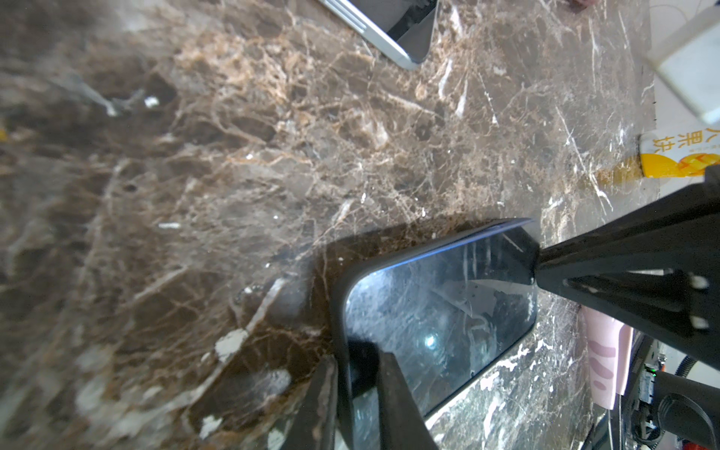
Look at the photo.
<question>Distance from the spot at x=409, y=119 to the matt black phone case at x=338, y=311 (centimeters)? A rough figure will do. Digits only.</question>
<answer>9</answer>
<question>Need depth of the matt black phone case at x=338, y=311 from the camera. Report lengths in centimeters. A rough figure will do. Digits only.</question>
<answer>9</answer>
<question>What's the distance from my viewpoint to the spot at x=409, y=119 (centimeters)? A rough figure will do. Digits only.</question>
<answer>12</answer>
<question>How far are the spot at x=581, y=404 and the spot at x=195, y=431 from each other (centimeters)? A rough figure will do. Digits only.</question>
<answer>33</answer>
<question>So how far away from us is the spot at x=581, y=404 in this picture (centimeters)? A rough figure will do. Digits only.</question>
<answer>24</answer>
